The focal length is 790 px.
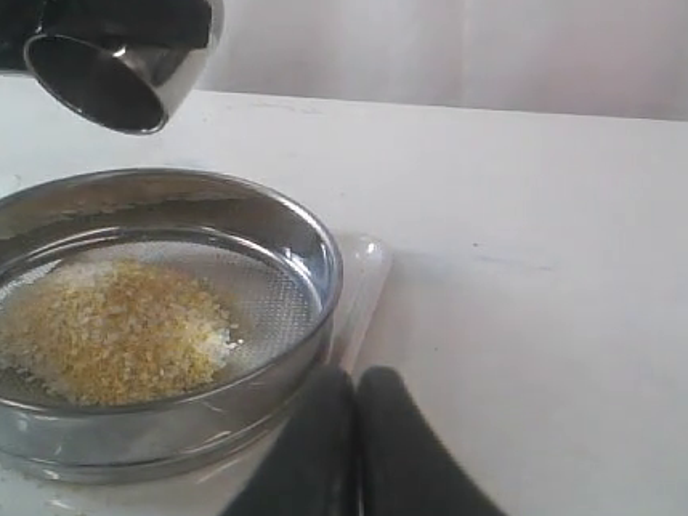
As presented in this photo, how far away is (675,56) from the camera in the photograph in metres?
0.688

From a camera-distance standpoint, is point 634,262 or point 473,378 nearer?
point 473,378

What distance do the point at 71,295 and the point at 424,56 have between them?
1.501ft

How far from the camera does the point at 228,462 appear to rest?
0.347 metres

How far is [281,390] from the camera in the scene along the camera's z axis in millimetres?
351

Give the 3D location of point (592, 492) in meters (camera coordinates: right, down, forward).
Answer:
(0.104, 0.098, 0.339)

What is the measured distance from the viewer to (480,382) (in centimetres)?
39.5

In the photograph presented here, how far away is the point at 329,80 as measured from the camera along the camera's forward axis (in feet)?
2.539

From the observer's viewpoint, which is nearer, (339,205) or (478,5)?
(339,205)

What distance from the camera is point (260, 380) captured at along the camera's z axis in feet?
1.093

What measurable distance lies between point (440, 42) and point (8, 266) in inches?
17.81

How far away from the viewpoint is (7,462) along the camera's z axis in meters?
0.341

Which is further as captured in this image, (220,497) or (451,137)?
(451,137)

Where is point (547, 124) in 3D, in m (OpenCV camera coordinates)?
(0.173, -0.114, 0.669)

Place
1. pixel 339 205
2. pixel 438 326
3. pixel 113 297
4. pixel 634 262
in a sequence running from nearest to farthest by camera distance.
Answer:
pixel 113 297 < pixel 438 326 < pixel 634 262 < pixel 339 205

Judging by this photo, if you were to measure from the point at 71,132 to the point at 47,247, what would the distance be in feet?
0.790

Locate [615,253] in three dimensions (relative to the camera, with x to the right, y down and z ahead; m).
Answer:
(0.169, -0.003, 0.496)

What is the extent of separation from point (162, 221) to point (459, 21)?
1.247 feet

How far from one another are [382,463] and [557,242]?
43.9 centimetres

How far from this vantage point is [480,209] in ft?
1.791

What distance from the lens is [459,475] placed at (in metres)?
0.088

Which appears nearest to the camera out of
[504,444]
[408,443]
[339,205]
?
[408,443]

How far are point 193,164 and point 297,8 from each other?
0.229 meters
